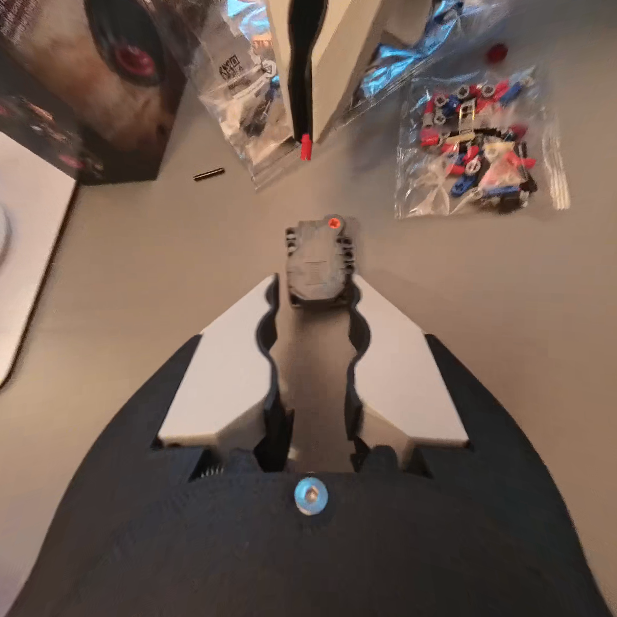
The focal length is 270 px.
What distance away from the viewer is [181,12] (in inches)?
6.87

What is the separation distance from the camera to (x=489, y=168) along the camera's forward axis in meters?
0.157

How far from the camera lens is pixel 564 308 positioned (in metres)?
0.140

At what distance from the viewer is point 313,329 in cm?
16.6

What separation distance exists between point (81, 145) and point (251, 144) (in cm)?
11.0

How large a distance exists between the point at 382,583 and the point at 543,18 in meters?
0.301

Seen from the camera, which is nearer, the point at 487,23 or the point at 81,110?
the point at 81,110

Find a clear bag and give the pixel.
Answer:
(477, 150)

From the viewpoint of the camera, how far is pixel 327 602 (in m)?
0.038

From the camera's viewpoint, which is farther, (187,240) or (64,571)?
(187,240)

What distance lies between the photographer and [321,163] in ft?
0.614

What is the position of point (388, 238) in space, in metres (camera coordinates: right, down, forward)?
(0.049, -0.043, 0.167)

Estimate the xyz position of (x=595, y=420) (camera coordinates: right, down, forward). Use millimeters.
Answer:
(138, 54, 128)

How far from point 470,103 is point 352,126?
73mm

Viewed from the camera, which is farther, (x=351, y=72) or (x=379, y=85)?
(x=379, y=85)

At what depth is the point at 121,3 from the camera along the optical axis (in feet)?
0.554

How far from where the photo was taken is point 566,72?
0.163 metres

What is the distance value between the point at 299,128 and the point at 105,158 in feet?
0.513
